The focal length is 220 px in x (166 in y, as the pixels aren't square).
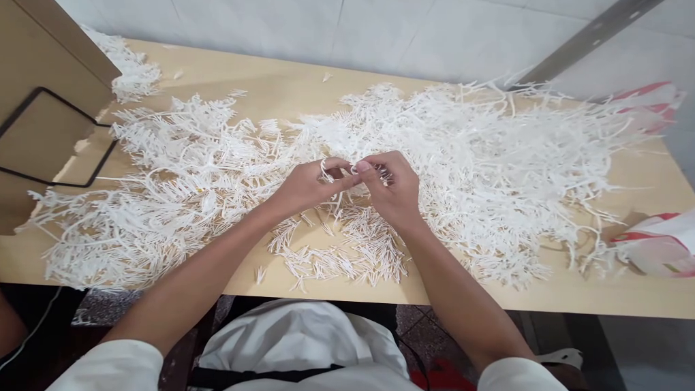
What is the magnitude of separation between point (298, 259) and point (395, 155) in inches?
8.77

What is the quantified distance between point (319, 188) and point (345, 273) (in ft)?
0.552

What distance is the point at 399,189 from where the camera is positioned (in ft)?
0.902

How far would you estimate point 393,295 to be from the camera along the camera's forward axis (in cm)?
30.7

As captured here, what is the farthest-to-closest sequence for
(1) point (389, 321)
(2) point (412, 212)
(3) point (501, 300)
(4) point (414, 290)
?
1. (1) point (389, 321)
2. (3) point (501, 300)
3. (4) point (414, 290)
4. (2) point (412, 212)

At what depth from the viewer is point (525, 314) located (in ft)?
4.049

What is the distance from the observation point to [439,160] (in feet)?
1.380

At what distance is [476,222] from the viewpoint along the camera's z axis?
0.394m

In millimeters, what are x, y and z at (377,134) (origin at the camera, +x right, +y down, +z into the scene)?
(51, -146, 425)

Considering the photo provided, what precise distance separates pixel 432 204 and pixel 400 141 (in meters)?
0.160

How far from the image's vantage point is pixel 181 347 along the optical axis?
357 mm

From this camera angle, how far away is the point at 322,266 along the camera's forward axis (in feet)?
0.978

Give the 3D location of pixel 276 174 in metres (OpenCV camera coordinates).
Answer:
(-0.117, -0.047, 0.346)

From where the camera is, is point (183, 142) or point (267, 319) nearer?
point (183, 142)

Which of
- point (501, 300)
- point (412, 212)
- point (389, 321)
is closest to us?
point (412, 212)

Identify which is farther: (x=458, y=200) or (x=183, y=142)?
(x=458, y=200)

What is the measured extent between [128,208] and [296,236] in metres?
0.230

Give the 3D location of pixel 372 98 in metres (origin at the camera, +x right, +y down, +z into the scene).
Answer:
(0.045, -0.256, 0.476)

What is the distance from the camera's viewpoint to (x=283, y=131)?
38.2 cm

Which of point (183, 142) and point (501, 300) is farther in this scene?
point (501, 300)

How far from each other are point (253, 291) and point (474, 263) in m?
0.342

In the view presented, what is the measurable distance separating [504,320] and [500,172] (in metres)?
0.291

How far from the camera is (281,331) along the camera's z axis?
318 mm
